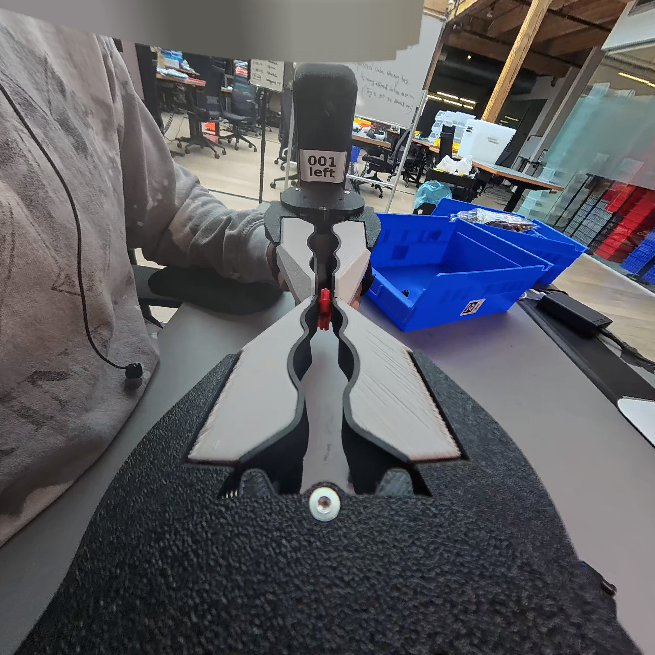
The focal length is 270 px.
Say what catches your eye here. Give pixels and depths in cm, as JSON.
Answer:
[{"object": "whiteboard", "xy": [386, 92], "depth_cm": 200.0}]

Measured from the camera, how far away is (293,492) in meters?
0.21

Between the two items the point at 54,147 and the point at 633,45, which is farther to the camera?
the point at 633,45

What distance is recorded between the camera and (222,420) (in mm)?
72

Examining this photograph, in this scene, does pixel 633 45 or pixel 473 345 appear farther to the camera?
pixel 633 45

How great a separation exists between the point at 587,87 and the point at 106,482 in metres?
7.09

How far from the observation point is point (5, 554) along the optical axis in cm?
15.4

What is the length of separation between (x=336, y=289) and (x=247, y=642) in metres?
0.14

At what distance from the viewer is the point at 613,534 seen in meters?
0.23

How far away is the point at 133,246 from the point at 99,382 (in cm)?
23.0

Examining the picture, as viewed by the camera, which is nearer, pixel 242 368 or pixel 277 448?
pixel 277 448

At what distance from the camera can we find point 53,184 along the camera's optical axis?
160mm

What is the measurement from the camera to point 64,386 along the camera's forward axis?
0.581 ft

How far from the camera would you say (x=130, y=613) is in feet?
0.13

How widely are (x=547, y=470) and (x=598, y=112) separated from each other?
6.40 metres

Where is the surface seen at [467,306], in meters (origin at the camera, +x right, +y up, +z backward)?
(0.218, 0.033, -0.427)

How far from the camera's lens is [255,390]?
8.1 centimetres

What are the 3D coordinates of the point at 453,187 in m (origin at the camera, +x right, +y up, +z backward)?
(1.163, 1.292, -2.536)
